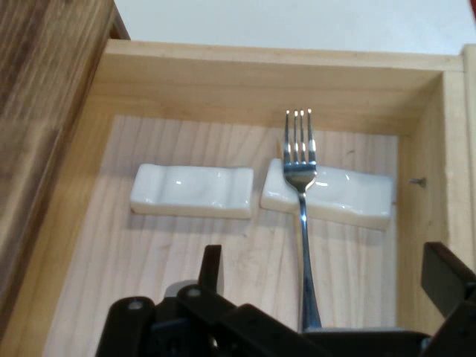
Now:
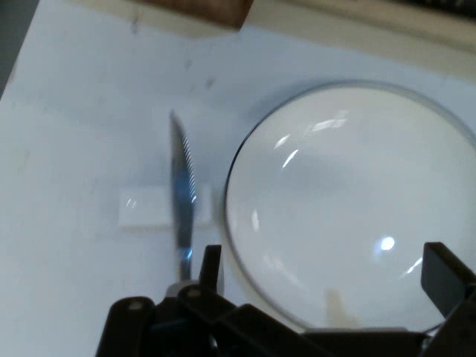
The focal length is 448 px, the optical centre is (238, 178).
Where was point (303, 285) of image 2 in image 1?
out of view
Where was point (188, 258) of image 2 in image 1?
out of view
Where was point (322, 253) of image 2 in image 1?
out of view
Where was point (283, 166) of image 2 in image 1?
out of view
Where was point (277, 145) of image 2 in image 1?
out of view
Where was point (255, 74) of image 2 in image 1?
out of view
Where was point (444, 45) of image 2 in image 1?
out of view
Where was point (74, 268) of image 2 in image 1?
out of view
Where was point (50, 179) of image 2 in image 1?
out of view
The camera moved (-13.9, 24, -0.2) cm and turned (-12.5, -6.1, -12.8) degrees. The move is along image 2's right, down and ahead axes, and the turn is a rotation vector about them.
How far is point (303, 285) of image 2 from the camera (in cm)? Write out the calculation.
Match in image 1: out of view, so can't triangulate
Depth by eye ≈ 32.1 cm
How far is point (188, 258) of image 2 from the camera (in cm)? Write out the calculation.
Match in image 1: out of view, so can't triangulate
Depth by eye ≈ 34.2 cm
